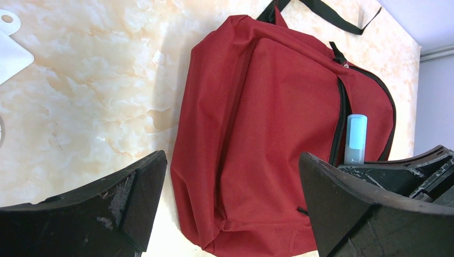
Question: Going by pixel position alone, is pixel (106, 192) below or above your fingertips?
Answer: below

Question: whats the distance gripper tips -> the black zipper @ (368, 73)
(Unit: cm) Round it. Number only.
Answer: 36

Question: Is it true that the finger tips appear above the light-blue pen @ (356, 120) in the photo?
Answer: no

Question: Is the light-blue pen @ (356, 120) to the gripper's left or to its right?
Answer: right

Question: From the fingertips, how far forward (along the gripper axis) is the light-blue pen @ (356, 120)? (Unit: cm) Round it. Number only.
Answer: 12

